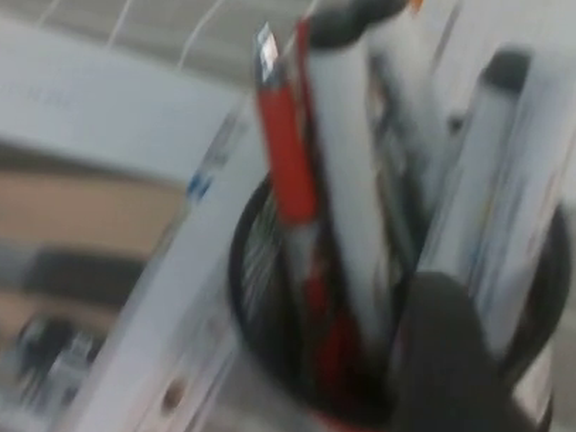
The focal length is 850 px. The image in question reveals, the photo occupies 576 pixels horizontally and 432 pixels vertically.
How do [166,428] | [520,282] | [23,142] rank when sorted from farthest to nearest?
[23,142] > [166,428] > [520,282]

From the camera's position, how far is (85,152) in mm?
372

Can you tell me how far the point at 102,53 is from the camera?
0.395 metres

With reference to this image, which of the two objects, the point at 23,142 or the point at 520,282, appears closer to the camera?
the point at 520,282

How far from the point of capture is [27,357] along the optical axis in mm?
331

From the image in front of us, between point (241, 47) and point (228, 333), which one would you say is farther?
point (241, 47)

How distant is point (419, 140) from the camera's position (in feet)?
0.767

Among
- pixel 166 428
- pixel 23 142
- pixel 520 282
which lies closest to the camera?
pixel 520 282

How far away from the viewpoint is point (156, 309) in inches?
13.03

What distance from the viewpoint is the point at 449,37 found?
14.78 inches

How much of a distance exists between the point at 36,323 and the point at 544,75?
22.6 cm

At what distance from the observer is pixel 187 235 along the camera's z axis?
1.125ft

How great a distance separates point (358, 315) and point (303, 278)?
0.019 metres

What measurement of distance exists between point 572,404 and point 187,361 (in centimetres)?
13.9

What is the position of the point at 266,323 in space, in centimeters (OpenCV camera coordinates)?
(-0.6, 3.2, 25.9)

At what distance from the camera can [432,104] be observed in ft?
0.763

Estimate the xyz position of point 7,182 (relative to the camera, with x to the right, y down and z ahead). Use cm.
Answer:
(-12.6, -1.5, 38.2)

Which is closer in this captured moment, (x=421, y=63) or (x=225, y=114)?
(x=421, y=63)

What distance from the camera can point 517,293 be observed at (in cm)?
21.9

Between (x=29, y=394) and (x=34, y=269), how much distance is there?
2.13 inches

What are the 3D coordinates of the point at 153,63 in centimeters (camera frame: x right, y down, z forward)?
(-6.6, -7.5, 41.5)

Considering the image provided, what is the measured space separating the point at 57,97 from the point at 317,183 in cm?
19.8

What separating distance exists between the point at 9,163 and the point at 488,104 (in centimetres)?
25.0
